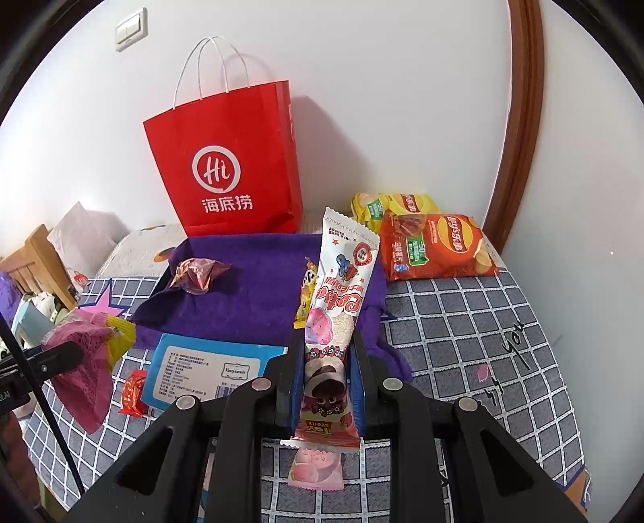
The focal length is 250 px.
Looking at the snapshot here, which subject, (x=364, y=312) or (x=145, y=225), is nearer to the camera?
(x=364, y=312)

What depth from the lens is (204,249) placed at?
15.68 inches

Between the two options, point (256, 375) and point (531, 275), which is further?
point (531, 275)

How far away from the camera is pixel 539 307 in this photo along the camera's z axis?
39.0 centimetres

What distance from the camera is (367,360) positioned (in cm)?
9.3

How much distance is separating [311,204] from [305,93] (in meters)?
0.232

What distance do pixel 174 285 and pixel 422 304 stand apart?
0.351 metres

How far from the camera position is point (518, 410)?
7.53 inches

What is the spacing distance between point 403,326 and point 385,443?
146 millimetres

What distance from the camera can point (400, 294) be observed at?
1.096 feet

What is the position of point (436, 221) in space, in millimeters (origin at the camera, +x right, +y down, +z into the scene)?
(165, -79, 346)

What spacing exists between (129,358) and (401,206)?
508 millimetres

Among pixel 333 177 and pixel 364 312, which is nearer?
pixel 364 312

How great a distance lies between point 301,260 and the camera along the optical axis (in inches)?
15.19

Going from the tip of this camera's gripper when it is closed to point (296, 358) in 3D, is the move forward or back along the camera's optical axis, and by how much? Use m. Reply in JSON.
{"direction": "back", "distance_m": 0.037}

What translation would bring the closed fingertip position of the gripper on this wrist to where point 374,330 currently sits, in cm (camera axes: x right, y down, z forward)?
(5.1, 2.6, 13.3)

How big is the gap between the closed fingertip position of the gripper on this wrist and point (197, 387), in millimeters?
154

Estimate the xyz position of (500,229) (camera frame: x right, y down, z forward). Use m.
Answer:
(0.432, -0.111, 0.501)

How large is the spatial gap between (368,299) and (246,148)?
26.4 centimetres

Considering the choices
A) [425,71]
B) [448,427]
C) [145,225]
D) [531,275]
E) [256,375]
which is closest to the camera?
[448,427]

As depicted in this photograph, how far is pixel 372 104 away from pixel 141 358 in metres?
0.557

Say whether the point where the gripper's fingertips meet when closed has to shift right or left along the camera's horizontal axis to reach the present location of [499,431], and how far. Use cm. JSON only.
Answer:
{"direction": "right", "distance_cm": 4.9}

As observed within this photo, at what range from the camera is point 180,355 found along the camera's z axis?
214 mm

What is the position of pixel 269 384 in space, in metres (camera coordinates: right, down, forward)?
(-0.020, 0.038, 0.077)

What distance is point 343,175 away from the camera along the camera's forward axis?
1.529 ft

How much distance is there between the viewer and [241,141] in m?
0.297

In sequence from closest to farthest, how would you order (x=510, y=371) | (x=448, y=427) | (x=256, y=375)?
(x=448, y=427) < (x=256, y=375) < (x=510, y=371)
